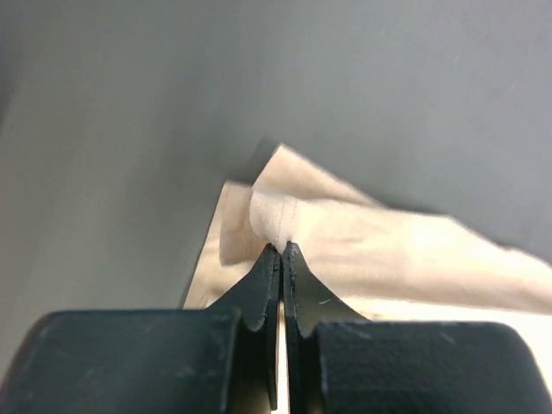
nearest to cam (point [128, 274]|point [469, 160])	point [128, 274]
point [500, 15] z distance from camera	0.259m
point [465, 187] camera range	0.258m
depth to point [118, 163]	0.198m
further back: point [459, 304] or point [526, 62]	point [526, 62]
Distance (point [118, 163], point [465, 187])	0.243m
